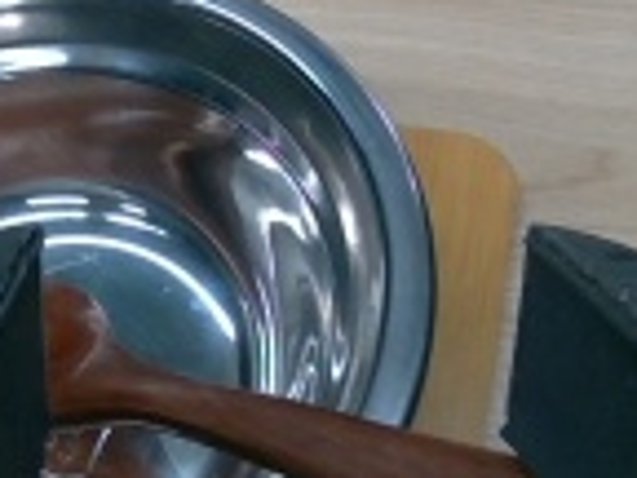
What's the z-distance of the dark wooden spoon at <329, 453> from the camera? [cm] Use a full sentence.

Along the camera's viewing axis, the dark wooden spoon at <329, 453> is 9.9 cm out.

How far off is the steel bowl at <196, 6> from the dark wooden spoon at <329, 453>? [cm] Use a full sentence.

Measured in 3D, the distance from the dark wooden spoon at <329, 453> to the steel bowl at <196, 6> is 9.6 cm.

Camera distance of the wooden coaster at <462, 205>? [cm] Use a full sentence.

The distance between the lens and the wooden coaster at <462, 205> is 19.9 cm.

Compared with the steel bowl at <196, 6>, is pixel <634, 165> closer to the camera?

Nope

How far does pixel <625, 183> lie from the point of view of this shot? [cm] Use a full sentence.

The z-distance from the camera to pixel <625, 183> is 20.5 cm.

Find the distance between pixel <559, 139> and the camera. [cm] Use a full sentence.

Pixel <559, 139> lies at roughly 21.2 cm from the camera.

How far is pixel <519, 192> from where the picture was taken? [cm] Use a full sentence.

Pixel <519, 192> appears at a camera distance of 20.4 cm.

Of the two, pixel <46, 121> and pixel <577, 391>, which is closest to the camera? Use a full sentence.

In the depth comparison of pixel <46, 121> and pixel <577, 391>, the closer one is pixel <577, 391>.

